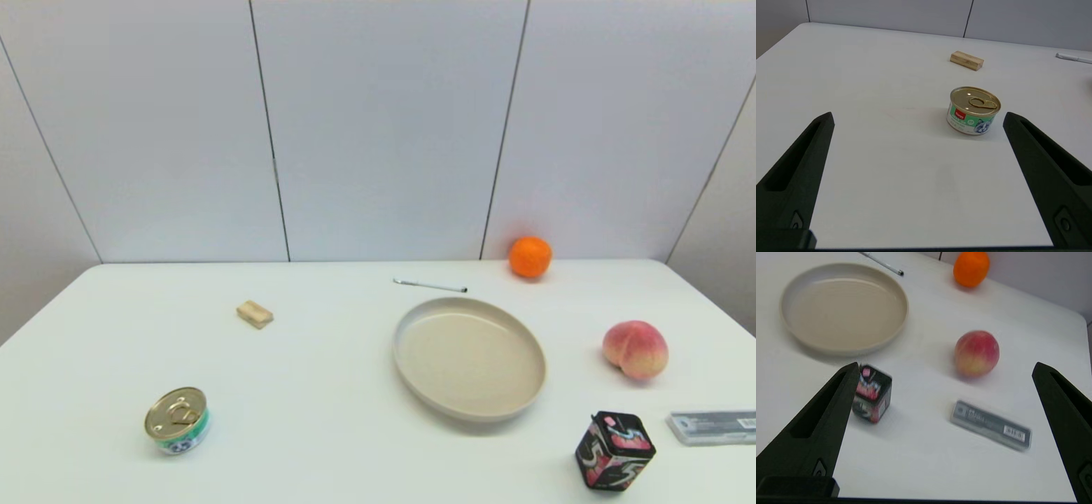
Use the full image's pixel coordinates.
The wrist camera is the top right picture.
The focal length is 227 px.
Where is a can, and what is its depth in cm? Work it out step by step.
Pixel: (973, 110)
Opposite edges: (948, 106), (996, 114)
Apparent size = sqrt((996 - 948)**2 + (114 - 106)**2) = 49 px
Actual size ~ 6.2 cm
Depth = focal length * actual size / apparent size = 227 * 6.2 / 49 = 28.7 cm
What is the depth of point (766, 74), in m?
0.388
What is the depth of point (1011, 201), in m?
0.230
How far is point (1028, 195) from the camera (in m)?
0.238
